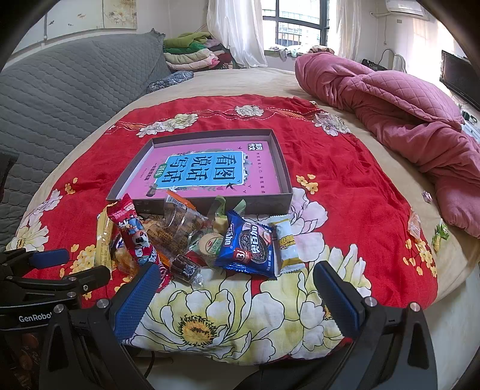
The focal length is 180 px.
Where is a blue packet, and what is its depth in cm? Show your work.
Position in the image: (247, 247)
Edge pixels: (223, 238), (273, 250)
Size in pixels = √((273 - 223)² + (250 - 238)²) = 51 px
True size ≈ 6.0 cm
Depth = focal length × true size / size in pixels = 180 × 6.0 / 51 = 21.2 cm
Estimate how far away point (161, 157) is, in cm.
39.1
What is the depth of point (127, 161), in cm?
38.5
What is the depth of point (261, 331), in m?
0.162
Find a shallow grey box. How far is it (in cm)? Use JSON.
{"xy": [272, 205], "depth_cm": 25.7}
